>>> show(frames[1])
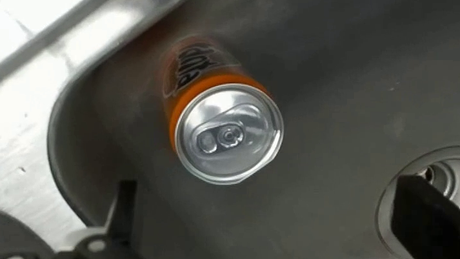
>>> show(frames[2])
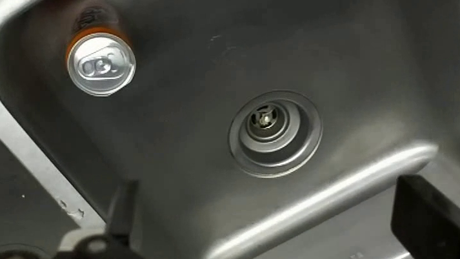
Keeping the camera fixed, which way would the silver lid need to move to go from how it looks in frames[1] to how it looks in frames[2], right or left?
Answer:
left
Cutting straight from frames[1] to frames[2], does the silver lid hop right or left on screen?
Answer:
left
